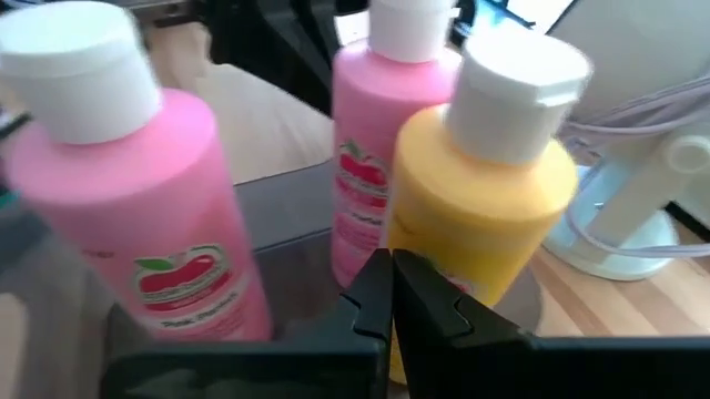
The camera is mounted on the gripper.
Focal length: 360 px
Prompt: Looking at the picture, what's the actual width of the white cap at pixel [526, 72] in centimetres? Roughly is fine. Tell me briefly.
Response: In reality, the white cap at pixel [526, 72] is 2cm wide.

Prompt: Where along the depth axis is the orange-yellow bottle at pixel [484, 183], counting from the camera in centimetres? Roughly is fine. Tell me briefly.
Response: Measured from the camera, the orange-yellow bottle at pixel [484, 183] is 8cm away.

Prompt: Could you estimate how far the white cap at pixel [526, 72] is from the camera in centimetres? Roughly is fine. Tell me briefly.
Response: The white cap at pixel [526, 72] lies at roughly 7cm from the camera.

